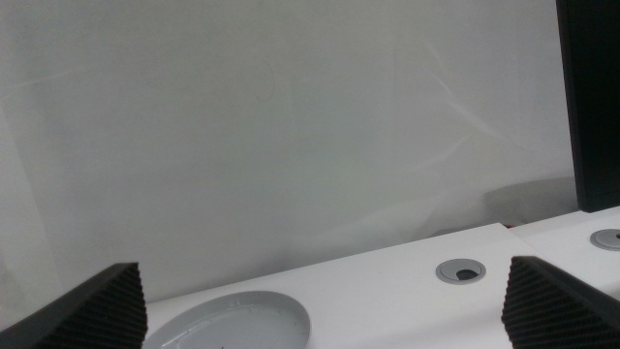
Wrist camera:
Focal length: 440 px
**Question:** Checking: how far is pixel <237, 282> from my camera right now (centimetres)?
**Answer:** 61.9 cm.

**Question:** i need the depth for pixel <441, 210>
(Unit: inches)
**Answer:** 26.1 in.

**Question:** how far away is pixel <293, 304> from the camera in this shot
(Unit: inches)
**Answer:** 19.5 in.

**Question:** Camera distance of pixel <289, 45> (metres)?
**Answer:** 0.555 m.

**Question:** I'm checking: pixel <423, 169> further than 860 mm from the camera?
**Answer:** Nope.

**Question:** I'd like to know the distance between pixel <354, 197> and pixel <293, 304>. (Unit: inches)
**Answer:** 7.5 in.

